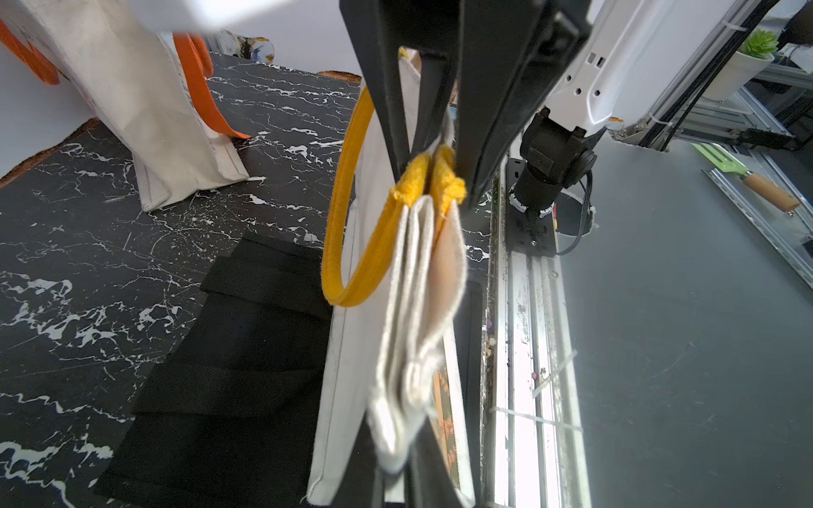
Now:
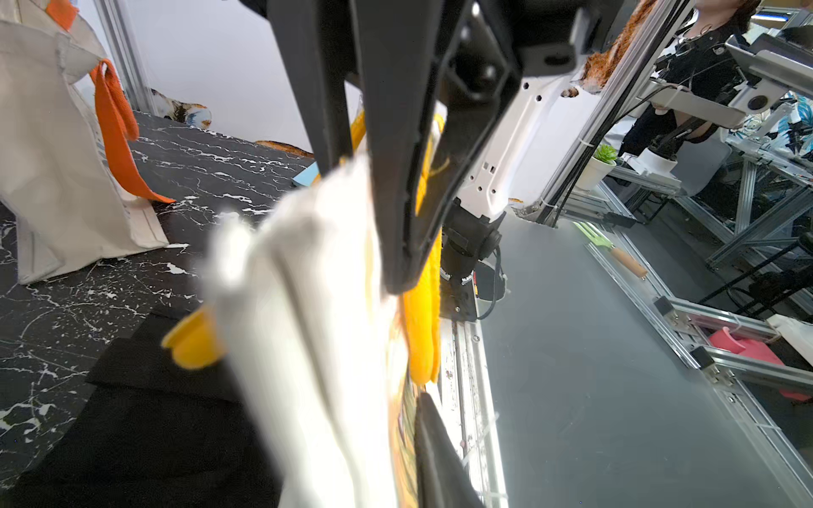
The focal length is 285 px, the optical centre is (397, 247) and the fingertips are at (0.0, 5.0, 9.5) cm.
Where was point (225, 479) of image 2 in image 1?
[310, 378]
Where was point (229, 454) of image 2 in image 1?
[313, 359]
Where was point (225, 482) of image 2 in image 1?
[310, 381]
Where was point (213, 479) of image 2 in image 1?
[301, 377]
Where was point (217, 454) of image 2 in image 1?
[304, 358]
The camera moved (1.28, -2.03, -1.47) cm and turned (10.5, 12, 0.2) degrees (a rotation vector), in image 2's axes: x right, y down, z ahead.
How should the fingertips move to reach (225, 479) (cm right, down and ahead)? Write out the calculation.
In image 1: (310, 378)
Lens distortion: small, but non-square pixels can throw off triangulation
Depth ≈ 25.3 cm
Right of the camera ≈ -15.3 cm
Down from the camera ≈ 19.4 cm
Offset = (right, down, depth) − fingertips = (-15.3, 19.4, 25.3) − (0.0, 5.0, 9.5) = (-15.3, 14.4, 15.8) cm
Between the fingers? no
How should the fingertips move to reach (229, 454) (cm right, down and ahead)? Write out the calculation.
In image 1: (313, 359)
Lens distortion: small, but non-square pixels can throw off triangulation
Depth ≈ 26.6 cm
Right of the camera ≈ -15.7 cm
Down from the camera ≈ 18.2 cm
Offset = (right, down, depth) − fingertips = (-15.7, 18.2, 26.6) − (0.0, 5.0, 9.5) = (-15.7, 13.2, 17.1) cm
Between the fingers? no
